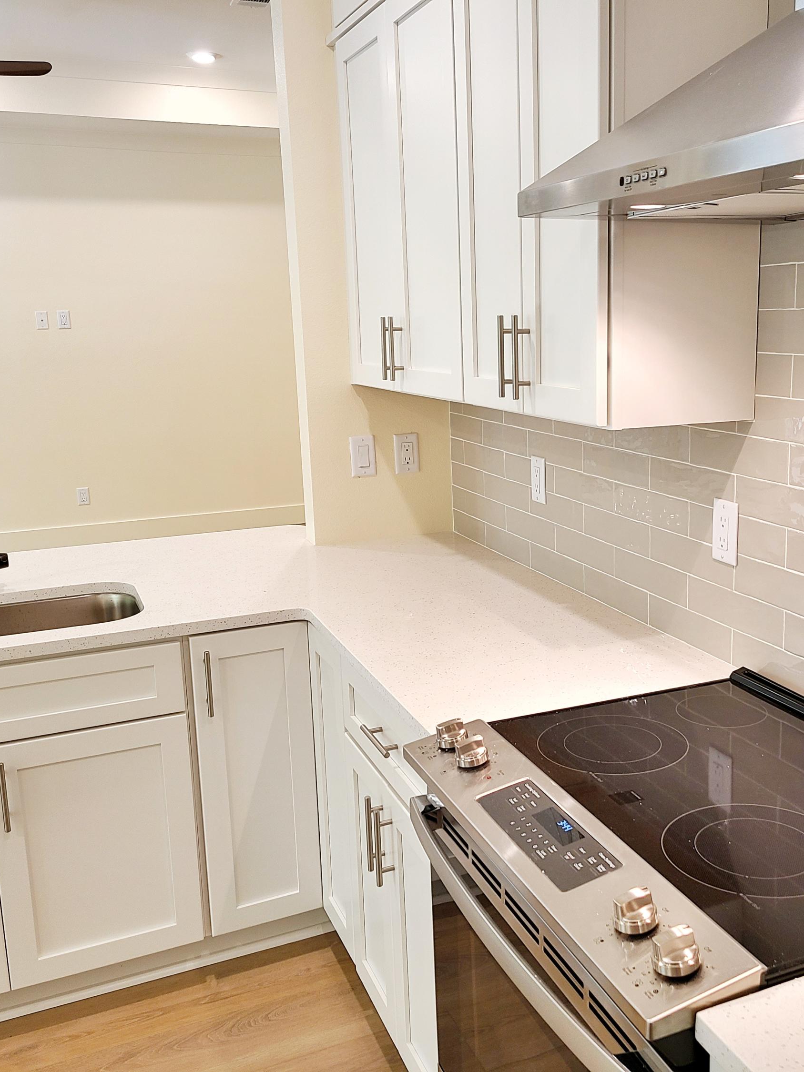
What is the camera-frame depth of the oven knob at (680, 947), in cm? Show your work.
Edges: (677, 924), (677, 978)
Actual span across the view ≈ 5.5 cm
Span in pixels = 978 − 924 = 54 px
Focal length ≈ 1070 px
Distance from the camera = focal length × actual span / span in pixels = 1070 × 5.5 / 54 = 109.0 cm
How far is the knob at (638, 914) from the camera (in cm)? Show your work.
Edges: (636, 887), (636, 936)
Actual span across the view ≈ 5.4 cm
Span in pixels = 936 − 887 = 49 px
Distance from the camera = focal length × actual span / span in pixels = 1070 × 5.4 / 49 = 117.9 cm
